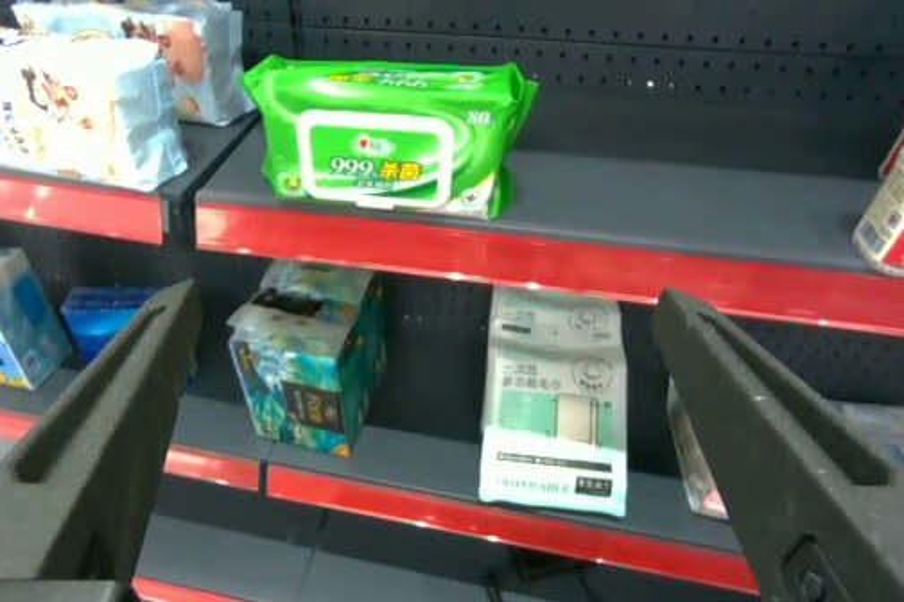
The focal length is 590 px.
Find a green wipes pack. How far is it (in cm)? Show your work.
Pixel: (388, 133)
Edges: (264, 135), (514, 141)
Size in pixels = √((514 - 264)² + (141 - 135)²) = 250 px
Physical size ≈ 18.1 cm
Depth = focal length · physical size / size in pixels = 590 · 18.1 / 250 = 42.7 cm
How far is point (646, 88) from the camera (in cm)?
62.1
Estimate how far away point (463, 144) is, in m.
0.42
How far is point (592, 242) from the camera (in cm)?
44.0
